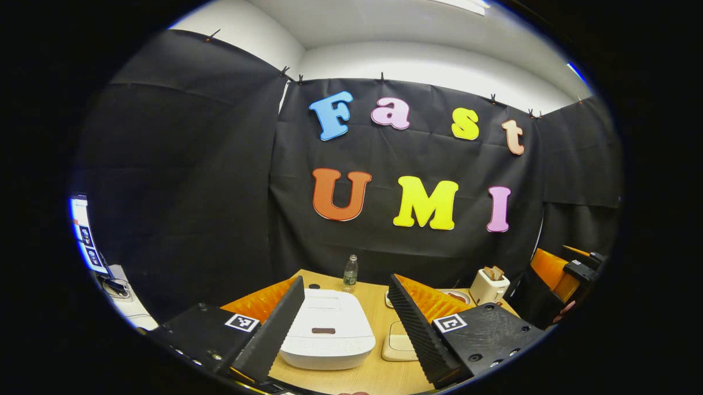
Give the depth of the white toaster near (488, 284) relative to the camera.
about 19.6 in

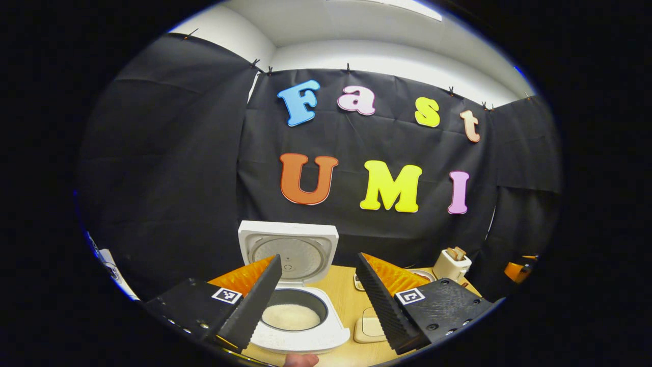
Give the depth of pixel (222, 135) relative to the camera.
about 26.6 in

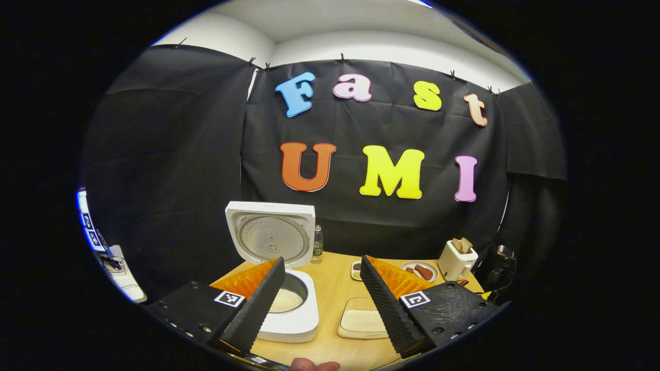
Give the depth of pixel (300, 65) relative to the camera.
about 31.2 in

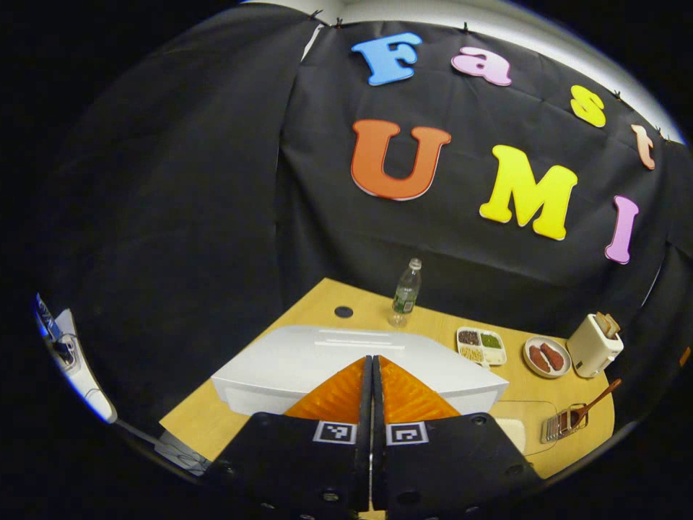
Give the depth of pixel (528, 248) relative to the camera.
about 22.2 in

